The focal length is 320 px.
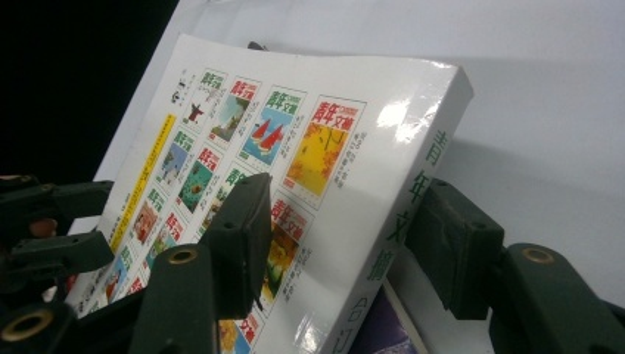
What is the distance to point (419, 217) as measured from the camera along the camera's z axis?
0.280ft

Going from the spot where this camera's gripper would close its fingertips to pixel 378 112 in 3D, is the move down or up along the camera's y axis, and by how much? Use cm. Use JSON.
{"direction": "up", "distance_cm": 2.4}

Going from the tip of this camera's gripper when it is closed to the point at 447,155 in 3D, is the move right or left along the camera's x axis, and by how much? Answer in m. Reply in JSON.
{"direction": "right", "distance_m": 0.041}

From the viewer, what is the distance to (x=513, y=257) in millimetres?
64

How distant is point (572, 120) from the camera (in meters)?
0.097

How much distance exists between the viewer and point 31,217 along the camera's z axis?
0.205 m

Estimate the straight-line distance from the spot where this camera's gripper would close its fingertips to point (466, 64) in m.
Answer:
0.074

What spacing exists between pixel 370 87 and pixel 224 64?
0.369 ft

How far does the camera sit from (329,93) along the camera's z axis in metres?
0.097

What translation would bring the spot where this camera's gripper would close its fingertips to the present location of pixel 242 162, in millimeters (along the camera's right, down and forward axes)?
(-37, -12, 16)

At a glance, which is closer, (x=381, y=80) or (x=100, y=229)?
(x=381, y=80)

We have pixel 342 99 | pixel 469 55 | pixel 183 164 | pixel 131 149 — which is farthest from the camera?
pixel 131 149

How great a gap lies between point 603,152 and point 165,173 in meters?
0.190

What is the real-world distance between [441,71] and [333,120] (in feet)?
0.103

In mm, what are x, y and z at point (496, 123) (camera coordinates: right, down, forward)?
(64, -19, 111)

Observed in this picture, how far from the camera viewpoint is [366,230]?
0.081 meters

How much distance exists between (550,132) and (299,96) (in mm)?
81

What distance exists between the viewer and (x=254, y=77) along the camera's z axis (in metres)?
0.147

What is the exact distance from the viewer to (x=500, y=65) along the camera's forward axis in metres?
0.116

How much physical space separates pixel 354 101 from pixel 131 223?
16.4cm

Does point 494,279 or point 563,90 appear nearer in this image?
point 494,279

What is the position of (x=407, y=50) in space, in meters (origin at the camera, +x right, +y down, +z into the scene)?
(0.044, -0.058, 0.145)

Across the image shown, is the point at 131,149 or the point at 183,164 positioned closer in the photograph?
the point at 183,164

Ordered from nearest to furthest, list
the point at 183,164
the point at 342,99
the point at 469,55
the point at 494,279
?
the point at 494,279 → the point at 342,99 → the point at 469,55 → the point at 183,164

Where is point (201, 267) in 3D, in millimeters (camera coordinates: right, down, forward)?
(-21, 17, 62)

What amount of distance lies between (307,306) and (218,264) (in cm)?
2.9

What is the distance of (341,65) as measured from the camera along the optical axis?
0.096m
